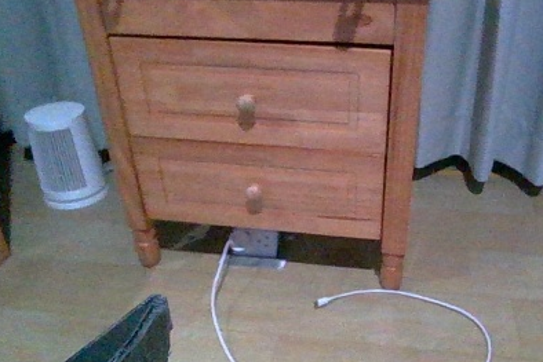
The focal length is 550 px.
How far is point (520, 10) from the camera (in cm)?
93.0
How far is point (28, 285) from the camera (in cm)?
91.8
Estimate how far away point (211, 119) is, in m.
0.752
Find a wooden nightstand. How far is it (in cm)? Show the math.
Pixel: (257, 69)
Opposite edges: (98, 94), (417, 111)
Span in the image = √((417 - 98)² + (111 - 94)²) = 319 px
True span ≈ 43.6 cm
Distance = focal length × true span / span in the image = 550 × 43.6 / 319 = 75.2 cm
